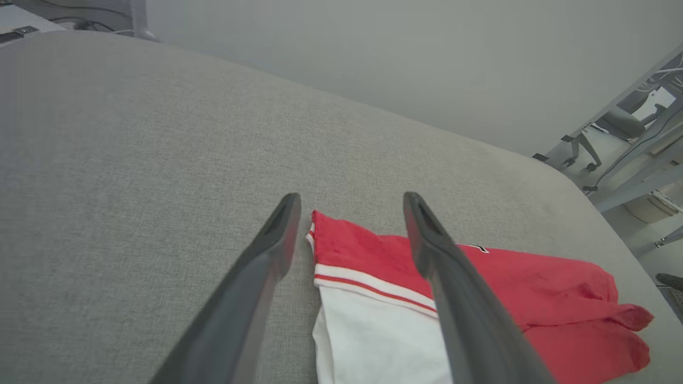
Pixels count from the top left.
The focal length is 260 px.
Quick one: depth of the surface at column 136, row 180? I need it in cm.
20.8 cm
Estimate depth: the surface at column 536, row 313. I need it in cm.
26.8 cm
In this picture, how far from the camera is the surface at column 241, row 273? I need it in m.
0.068 m
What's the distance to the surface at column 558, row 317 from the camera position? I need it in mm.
275 mm
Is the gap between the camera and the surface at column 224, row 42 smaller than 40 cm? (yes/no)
No
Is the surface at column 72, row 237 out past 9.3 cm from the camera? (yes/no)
Yes
